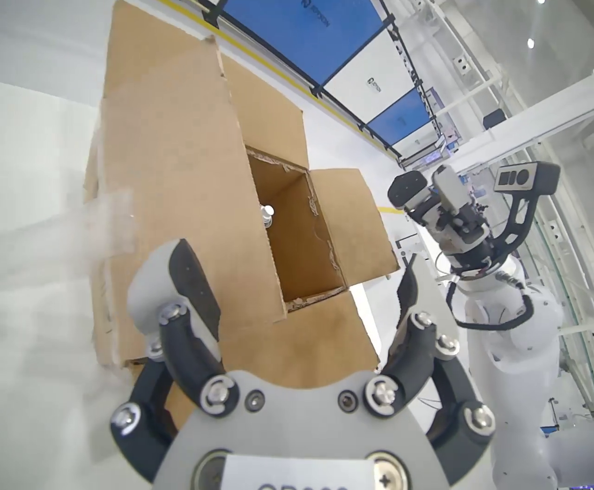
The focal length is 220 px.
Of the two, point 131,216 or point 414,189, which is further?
point 414,189

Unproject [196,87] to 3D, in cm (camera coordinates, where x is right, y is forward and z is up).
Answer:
(-8.7, 17.4, 12.8)

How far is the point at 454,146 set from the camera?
505.5 cm

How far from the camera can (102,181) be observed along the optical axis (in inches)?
6.73

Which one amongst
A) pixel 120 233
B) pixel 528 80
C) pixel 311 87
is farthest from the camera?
pixel 528 80

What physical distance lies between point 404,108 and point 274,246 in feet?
13.67

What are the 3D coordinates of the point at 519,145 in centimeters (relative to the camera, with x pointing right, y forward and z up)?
(428.7, 407.5, 198.4)

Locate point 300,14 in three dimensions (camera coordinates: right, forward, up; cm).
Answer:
(-3.3, 188.6, 209.4)

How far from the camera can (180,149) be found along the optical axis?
16.1 centimetres

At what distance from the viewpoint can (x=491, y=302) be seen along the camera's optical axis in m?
0.27

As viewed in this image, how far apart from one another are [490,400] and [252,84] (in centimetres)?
53.9

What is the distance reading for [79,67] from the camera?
874 millimetres

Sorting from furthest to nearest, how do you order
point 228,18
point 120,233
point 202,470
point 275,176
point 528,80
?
point 528,80 > point 228,18 > point 275,176 > point 120,233 > point 202,470

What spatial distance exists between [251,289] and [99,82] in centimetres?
141.5

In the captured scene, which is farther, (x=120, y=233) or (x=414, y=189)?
(x=414, y=189)

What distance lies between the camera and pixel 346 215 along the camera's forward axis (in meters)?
0.42

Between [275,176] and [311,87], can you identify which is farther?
[311,87]

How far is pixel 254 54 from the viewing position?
2.02m

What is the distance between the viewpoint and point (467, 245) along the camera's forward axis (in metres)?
0.26

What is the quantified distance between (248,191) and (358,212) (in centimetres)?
32.1

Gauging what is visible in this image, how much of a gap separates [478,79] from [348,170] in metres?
6.44

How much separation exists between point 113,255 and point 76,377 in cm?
18.5

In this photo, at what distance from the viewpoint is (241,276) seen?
14.6cm
